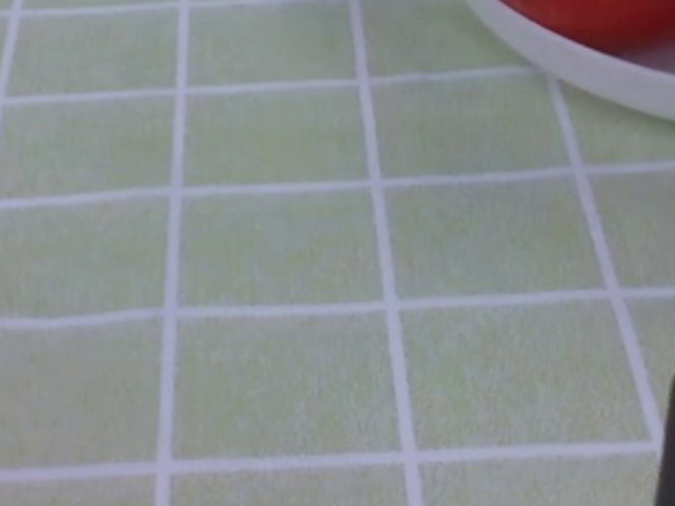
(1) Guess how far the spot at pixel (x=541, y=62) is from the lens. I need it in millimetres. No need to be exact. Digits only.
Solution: 335
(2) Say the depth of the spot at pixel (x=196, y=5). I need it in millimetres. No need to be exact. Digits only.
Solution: 373
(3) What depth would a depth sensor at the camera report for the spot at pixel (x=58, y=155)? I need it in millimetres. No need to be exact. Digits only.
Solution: 329
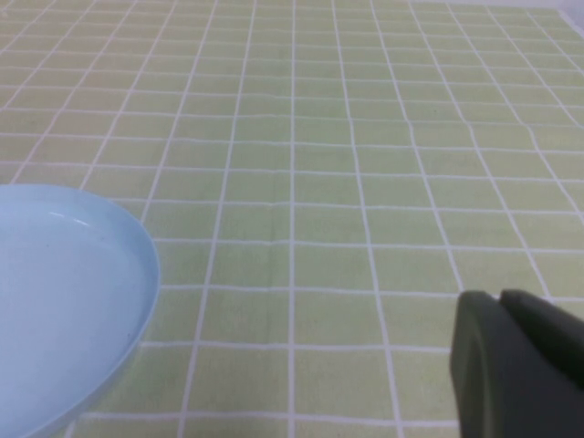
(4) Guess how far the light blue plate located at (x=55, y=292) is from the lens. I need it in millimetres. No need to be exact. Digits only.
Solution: 337
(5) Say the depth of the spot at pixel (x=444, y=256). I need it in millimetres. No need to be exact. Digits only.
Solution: 382
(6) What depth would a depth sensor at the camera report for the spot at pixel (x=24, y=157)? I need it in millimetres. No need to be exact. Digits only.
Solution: 455
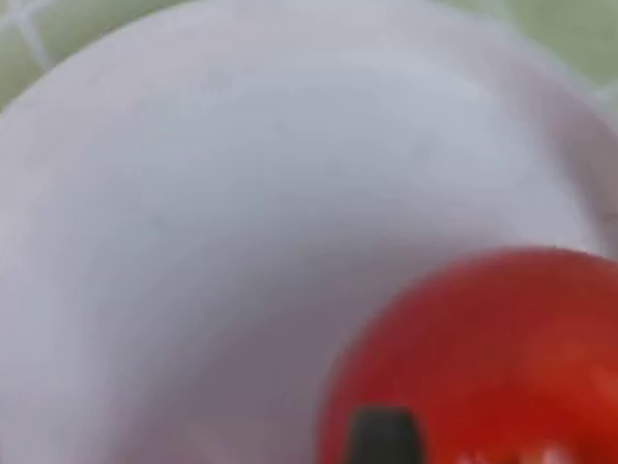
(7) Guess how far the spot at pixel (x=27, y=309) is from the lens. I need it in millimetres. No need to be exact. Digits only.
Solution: 282
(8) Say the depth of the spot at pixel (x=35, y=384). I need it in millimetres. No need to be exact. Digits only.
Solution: 282
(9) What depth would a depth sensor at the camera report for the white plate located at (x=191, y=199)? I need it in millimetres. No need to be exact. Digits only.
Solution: 277
